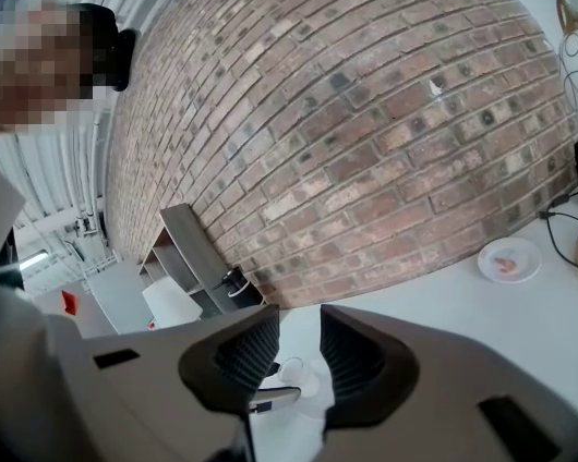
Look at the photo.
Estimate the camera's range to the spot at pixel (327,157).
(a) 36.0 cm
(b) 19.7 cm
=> (a)
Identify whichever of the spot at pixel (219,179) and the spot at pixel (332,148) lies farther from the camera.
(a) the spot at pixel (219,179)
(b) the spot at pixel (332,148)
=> (a)
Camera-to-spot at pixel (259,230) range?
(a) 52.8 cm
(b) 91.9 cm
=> (a)
